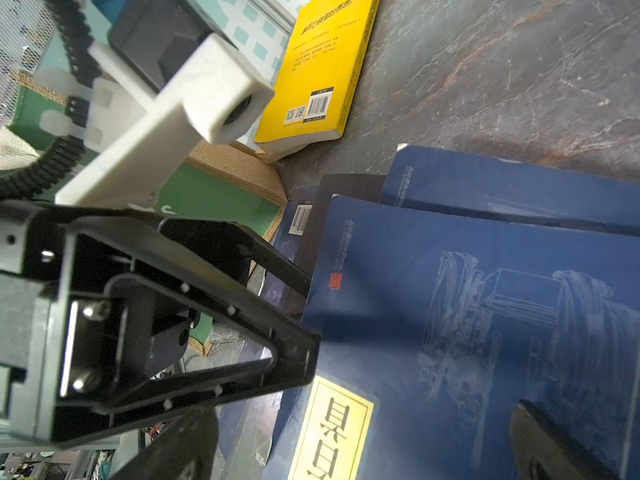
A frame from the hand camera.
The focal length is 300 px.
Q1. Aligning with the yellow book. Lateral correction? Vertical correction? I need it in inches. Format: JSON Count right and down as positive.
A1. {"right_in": -2.8, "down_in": -2.6}

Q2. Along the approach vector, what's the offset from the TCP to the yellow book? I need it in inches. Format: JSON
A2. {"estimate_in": 12.3}

